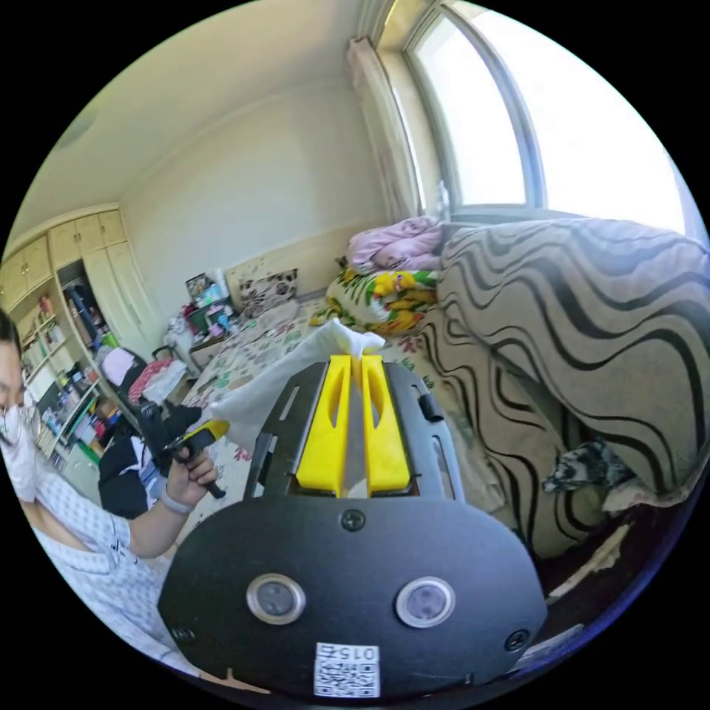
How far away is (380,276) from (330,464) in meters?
0.936

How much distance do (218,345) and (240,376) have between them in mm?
1037

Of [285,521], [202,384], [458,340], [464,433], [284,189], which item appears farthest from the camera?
[284,189]

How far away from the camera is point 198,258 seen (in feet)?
6.364

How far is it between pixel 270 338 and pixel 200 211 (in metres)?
1.993

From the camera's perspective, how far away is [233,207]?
1.695m

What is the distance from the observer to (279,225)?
5.974ft

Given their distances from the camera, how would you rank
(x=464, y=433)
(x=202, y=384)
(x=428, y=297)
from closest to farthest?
(x=464, y=433), (x=428, y=297), (x=202, y=384)

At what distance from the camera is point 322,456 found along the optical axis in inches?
2.58

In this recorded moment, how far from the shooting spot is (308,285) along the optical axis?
6.722 ft

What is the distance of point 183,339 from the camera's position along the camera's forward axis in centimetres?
196.3

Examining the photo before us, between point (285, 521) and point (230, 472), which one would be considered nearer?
point (285, 521)

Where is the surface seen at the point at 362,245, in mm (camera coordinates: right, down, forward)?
(32, -596, 976)

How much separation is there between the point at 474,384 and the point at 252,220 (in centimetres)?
250.3

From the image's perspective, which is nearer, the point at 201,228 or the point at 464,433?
the point at 464,433

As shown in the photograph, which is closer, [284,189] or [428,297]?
[428,297]

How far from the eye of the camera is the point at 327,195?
1681mm

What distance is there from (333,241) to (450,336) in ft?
5.497

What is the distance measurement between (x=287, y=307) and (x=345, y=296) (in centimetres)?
88.8

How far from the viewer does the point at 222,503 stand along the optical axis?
50.8 cm

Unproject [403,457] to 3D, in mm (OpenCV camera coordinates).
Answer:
(16, 33, 65)

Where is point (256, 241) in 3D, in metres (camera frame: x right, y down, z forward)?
(-1.099, -1.301, 1.894)

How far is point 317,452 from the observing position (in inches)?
2.63
